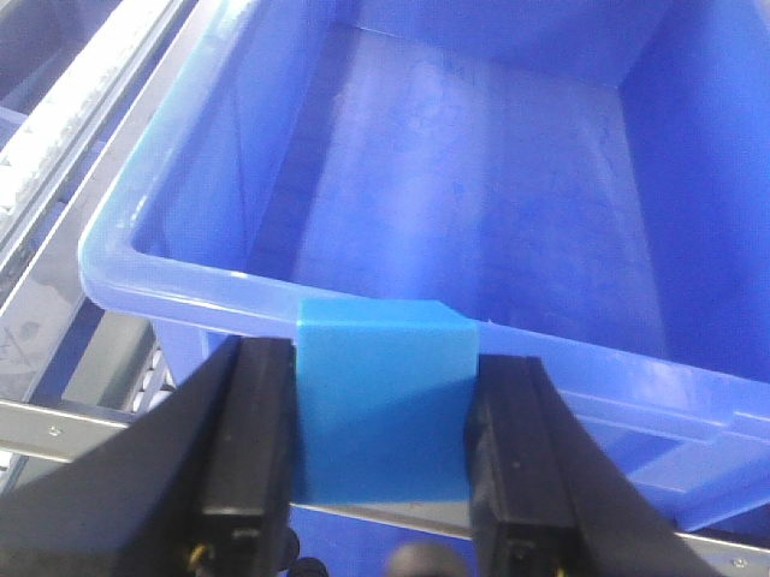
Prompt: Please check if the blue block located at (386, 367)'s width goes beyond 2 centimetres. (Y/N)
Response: Y

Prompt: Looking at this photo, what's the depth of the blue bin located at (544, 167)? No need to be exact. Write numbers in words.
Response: Fifty-three centimetres

